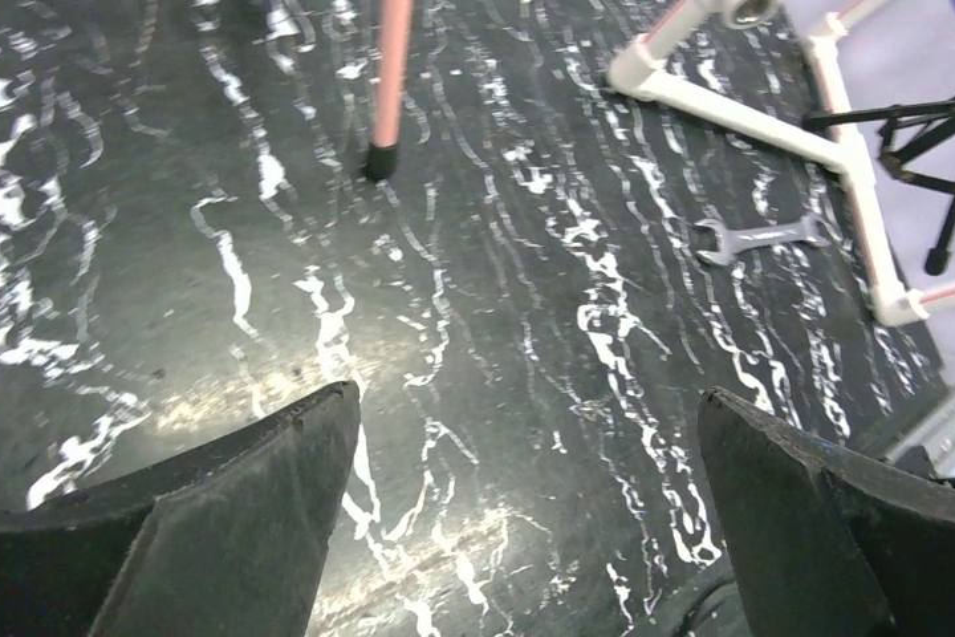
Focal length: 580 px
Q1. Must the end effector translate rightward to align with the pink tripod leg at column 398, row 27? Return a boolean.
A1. False

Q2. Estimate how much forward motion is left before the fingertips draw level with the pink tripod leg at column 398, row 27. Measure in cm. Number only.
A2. 22

